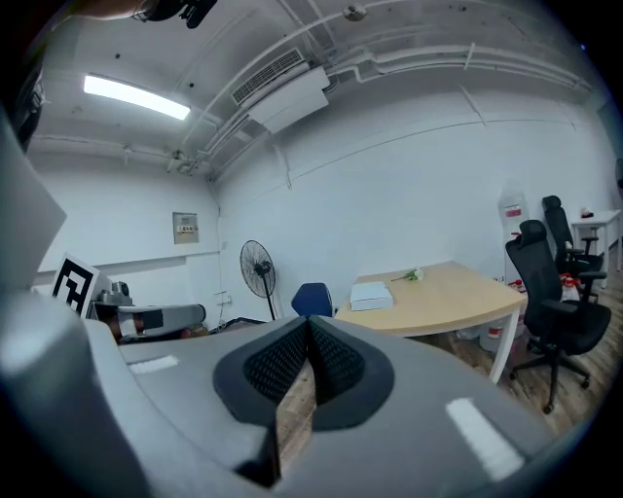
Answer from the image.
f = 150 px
In the depth comparison of the surface at column 253, row 167 and the surface at column 298, row 161, the closer one is the surface at column 298, row 161.
The depth of the surface at column 294, row 293 is 2.01 m.
Between the surface at column 348, row 203 and the surface at column 212, row 155, the nearer to the camera turns out to be the surface at column 348, row 203.
The distance between the lens and the surface at column 233, row 211 is 2.58 m.
In camera coordinates, the surface at column 237, row 307 has a depth of 2.71 m.
